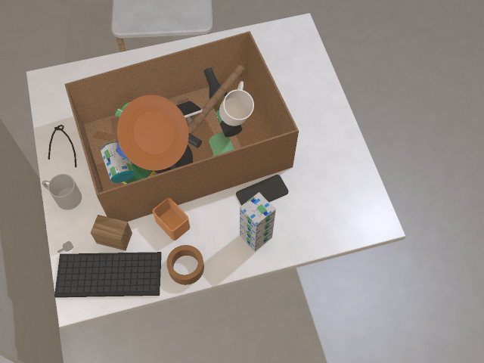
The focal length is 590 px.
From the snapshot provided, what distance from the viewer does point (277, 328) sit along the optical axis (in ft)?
7.887

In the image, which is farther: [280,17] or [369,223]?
[280,17]

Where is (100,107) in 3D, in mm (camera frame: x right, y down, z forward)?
(-464, -244, 1923)

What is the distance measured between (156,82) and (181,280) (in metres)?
0.660

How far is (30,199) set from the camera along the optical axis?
2.448 metres

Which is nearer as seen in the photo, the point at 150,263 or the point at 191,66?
the point at 150,263

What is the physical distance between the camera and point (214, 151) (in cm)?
183.5

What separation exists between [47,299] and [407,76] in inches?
79.25

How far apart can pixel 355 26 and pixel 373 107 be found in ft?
1.701

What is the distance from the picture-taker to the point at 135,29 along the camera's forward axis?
253.3 centimetres

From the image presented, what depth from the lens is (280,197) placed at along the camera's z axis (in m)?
1.847

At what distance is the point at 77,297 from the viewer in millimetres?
1700

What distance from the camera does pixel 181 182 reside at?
1.717m

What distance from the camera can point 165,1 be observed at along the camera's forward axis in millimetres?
2608

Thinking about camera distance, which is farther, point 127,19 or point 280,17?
point 280,17

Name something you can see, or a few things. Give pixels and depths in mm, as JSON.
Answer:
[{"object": "plate", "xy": [153, 132], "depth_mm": 1719}, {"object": "mug", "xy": [237, 107], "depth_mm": 1806}]

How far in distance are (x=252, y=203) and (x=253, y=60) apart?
555 mm

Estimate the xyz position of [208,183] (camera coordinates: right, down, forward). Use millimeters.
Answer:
(-102, 6, 1783)
